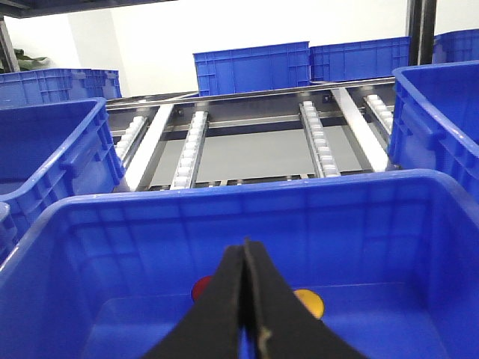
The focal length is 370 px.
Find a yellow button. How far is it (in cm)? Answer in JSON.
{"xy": [311, 301], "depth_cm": 36.8}
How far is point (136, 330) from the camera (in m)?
0.451
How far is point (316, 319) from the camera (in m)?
0.072
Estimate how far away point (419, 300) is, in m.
0.439
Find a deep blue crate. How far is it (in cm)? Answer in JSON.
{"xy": [97, 280], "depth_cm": 46.9}
